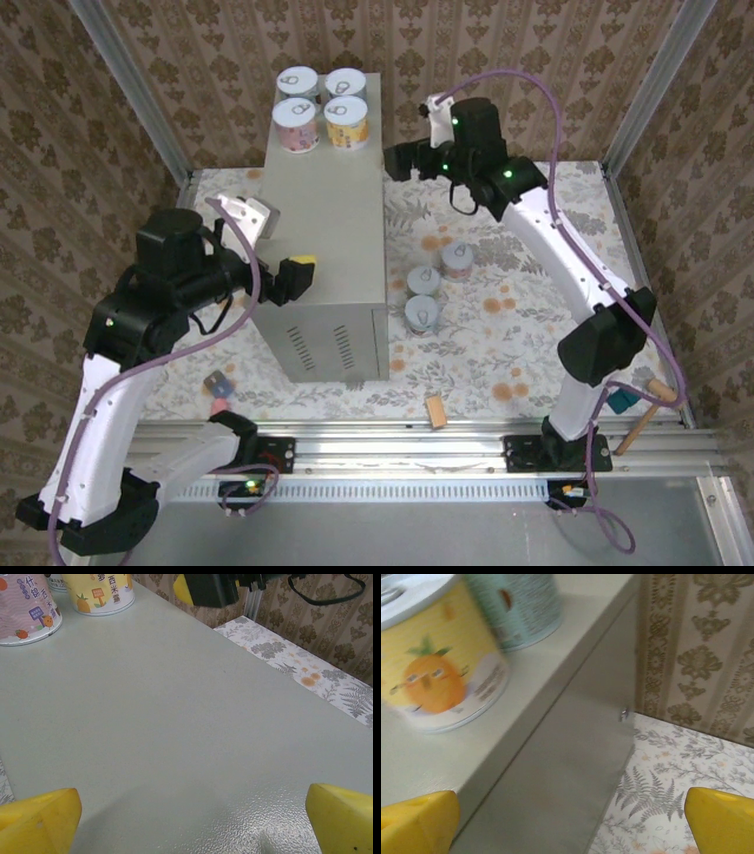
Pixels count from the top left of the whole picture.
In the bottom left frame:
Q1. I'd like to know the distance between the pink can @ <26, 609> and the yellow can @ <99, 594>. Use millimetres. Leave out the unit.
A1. 69

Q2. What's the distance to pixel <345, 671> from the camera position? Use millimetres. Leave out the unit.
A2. 777

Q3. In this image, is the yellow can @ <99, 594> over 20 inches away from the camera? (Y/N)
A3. N.

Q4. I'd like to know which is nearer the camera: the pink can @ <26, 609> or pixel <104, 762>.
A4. pixel <104, 762>

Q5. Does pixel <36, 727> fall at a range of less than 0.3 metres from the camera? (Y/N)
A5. Y.

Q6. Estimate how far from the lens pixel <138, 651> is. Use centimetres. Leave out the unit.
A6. 21.4

